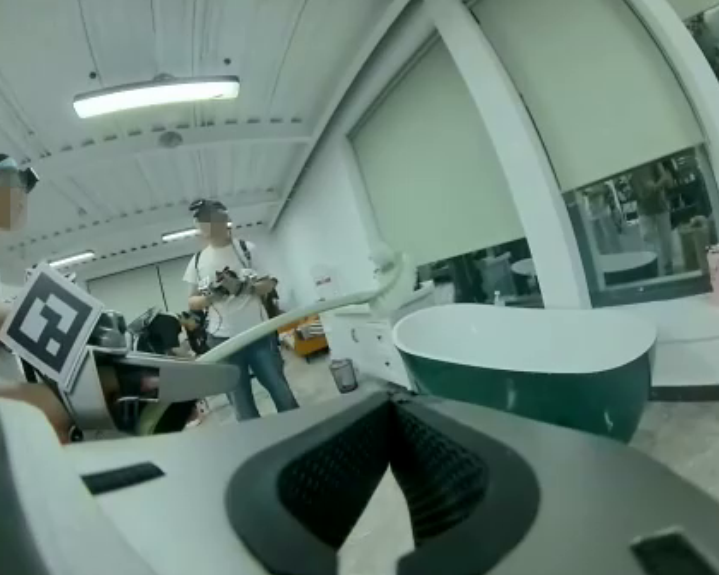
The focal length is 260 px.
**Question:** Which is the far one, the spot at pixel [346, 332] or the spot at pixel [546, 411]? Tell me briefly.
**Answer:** The spot at pixel [346, 332] sits farther back.

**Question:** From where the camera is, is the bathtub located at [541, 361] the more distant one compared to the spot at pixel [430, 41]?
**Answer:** no

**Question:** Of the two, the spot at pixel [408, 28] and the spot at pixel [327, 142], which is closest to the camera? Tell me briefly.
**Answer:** The spot at pixel [408, 28] is nearer the lens.

